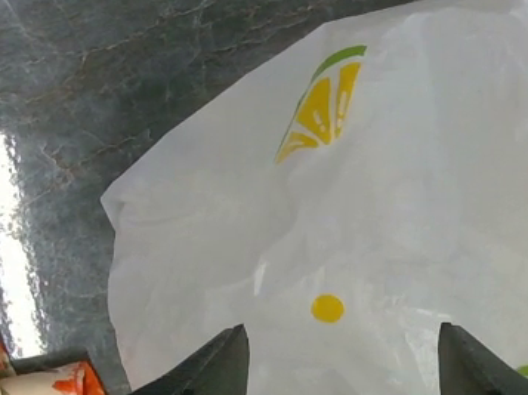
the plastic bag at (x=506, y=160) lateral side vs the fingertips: right
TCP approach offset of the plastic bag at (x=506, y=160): 81 mm
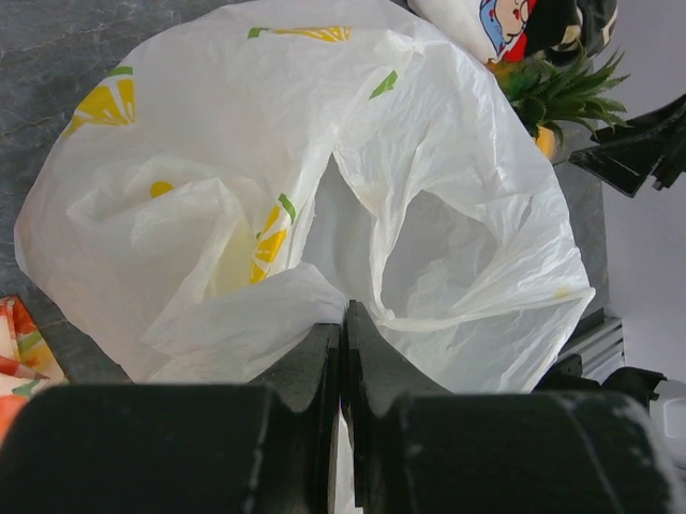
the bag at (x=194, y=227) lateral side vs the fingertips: left
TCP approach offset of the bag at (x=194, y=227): 65 mm
